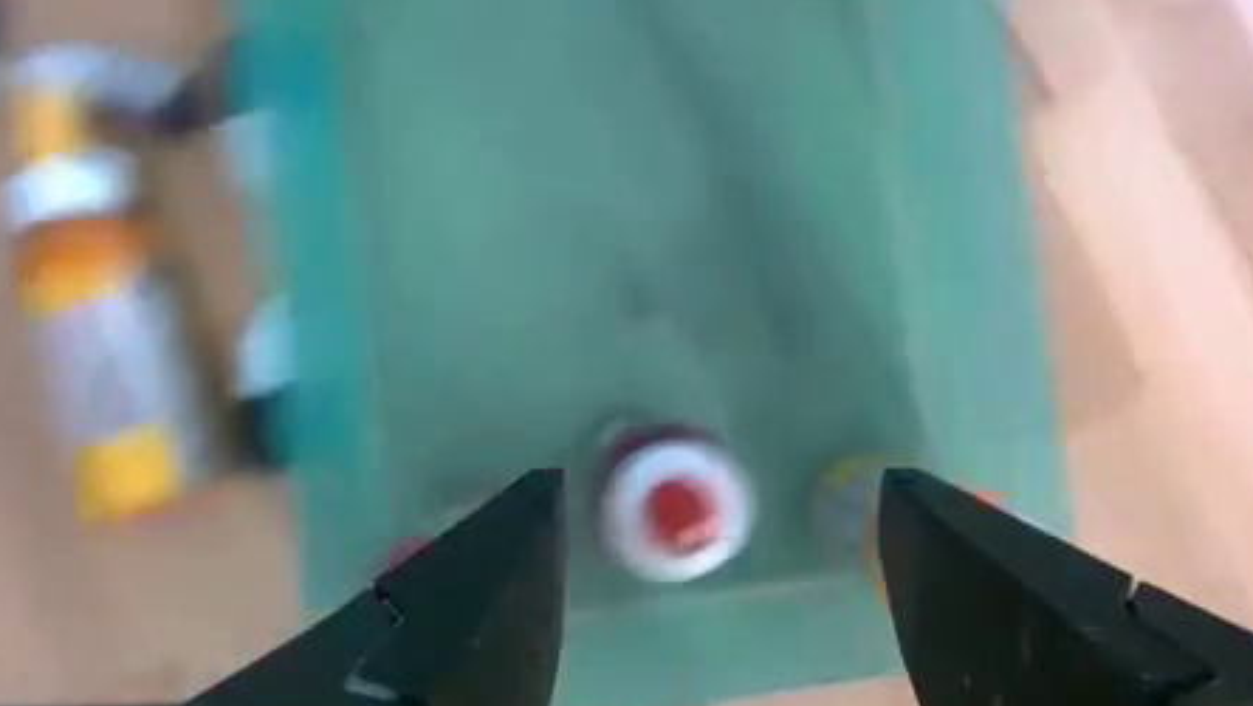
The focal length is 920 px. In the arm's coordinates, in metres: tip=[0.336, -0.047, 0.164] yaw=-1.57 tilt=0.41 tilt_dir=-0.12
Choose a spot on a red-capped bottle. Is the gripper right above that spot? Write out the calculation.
Red-capped bottle: pixel (675, 506)
Spot straight below the gripper: (690, 476)
Offset right in the picture ≈ -0.003 m
Offset up in the picture ≈ -0.006 m
Picture right, in the arm's axes = (cos(yaw), sin(yaw)) = (cos(-1.57), sin(-1.57)) = (0.001, -1.000)
Picture up, in the arm's axes = (-sin(yaw), cos(yaw)) = (1.000, 0.001)
Move = offset right × picture right + offset up × picture up = -0.003 × (0.001, -1.000) + (-0.006) × (1.000, 0.001) = (-0.006, 0.003) m
Target = tip + move = (0.336, -0.047) + (-0.006, 0.003) = (0.330, -0.044) m
Length of the move = √((-0.006)² + 0.003²) = 0.007 m
Lined up (within 0.02 m)? 0.007 < 0.02, so yes
